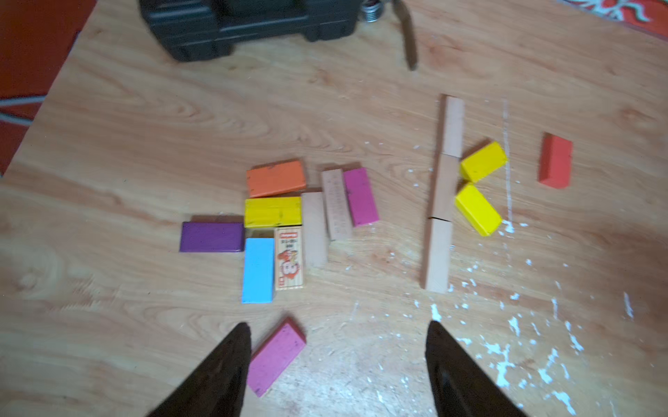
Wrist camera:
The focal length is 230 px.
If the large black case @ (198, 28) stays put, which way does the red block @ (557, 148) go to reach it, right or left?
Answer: left
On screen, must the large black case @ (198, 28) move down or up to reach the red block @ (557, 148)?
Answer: down
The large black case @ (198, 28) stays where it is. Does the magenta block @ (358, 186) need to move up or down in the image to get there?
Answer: up
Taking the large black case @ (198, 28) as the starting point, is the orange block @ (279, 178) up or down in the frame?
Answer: down
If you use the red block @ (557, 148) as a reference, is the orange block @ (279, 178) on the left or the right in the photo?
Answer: left
